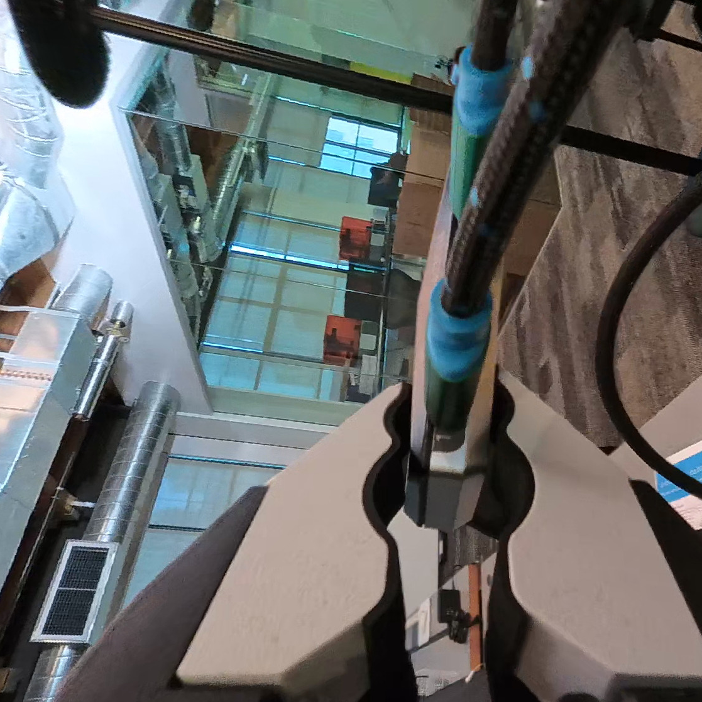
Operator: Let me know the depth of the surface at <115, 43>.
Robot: Its depth is about 10.6 ft.
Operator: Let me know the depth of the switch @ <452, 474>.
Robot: Its depth is about 0.3 ft.
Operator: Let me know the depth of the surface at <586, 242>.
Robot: Its depth is about 8.6 ft.
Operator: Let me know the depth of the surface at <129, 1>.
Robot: Its depth is about 10.5 ft.
